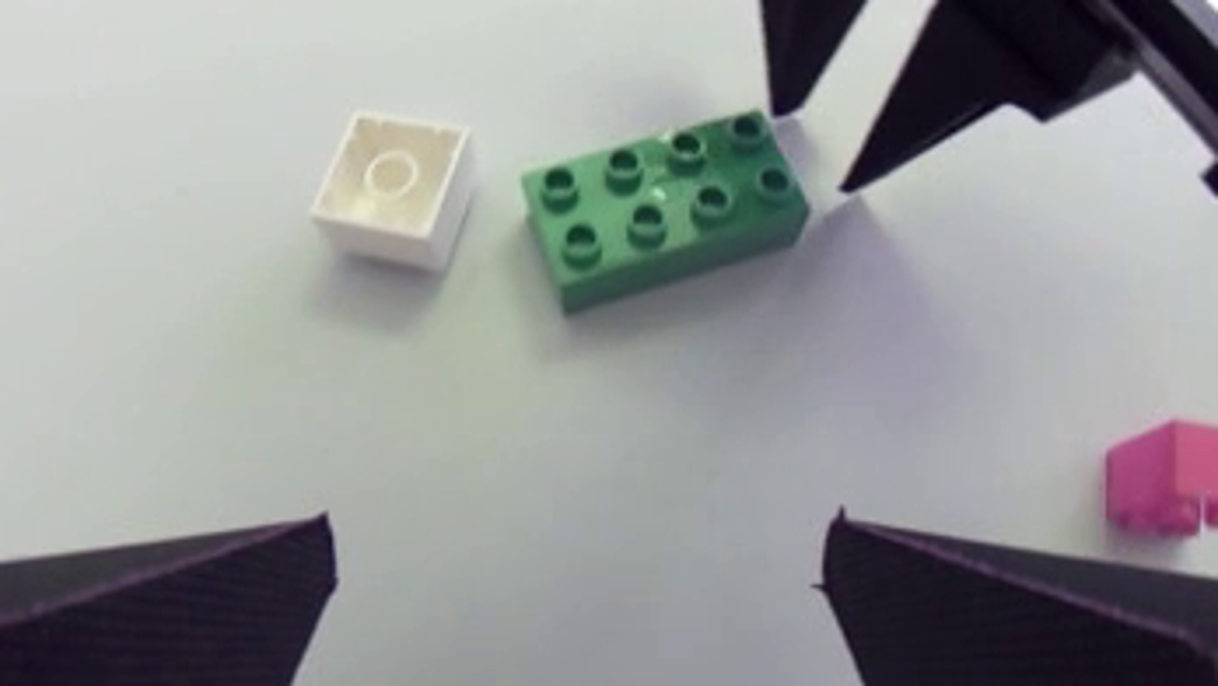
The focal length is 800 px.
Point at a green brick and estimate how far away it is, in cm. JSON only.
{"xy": [673, 208], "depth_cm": 18.2}
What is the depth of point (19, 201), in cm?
21.6
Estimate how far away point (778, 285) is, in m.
0.194
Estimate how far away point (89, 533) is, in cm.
17.8
